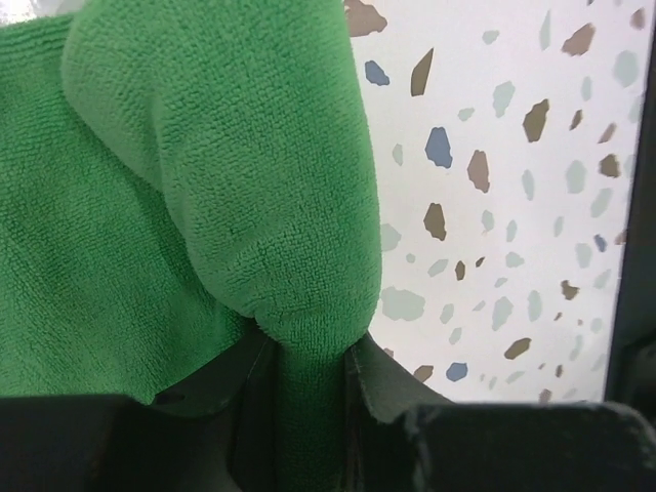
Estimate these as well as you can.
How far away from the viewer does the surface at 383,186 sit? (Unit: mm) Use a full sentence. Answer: The surface at 383,186 appears at a camera distance of 160 millimetres.
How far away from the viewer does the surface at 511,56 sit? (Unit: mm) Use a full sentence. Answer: The surface at 511,56 appears at a camera distance of 168 millimetres.
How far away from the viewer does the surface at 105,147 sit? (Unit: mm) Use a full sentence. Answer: The surface at 105,147 appears at a camera distance of 106 millimetres.
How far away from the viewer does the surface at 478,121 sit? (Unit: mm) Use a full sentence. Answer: The surface at 478,121 appears at a camera distance of 171 millimetres.
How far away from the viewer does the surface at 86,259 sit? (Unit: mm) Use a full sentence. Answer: The surface at 86,259 appears at a camera distance of 112 millimetres.
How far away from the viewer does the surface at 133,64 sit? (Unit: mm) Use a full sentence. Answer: The surface at 133,64 appears at a camera distance of 86 millimetres.
